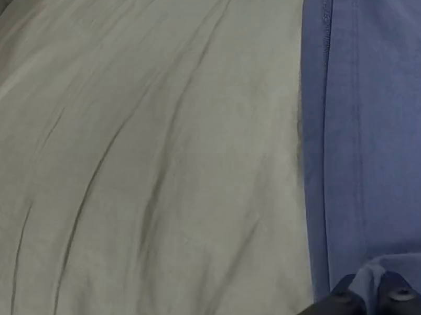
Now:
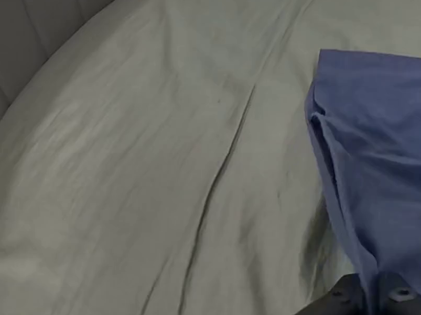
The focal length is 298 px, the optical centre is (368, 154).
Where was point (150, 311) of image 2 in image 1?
[172, 68]
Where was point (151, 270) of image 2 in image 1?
[177, 39]
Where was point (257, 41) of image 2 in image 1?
out of view
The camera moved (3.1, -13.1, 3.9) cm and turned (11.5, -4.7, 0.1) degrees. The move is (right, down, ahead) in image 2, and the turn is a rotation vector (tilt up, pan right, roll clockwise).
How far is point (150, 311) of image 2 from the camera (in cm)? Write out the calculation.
In image 1: (172, 68)
Lens distortion: too large to triangulate
Depth ≈ 15.0 cm
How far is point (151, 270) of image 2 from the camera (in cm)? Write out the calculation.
In image 1: (177, 39)
Lens distortion: too large to triangulate
Depth ≈ 16.8 cm
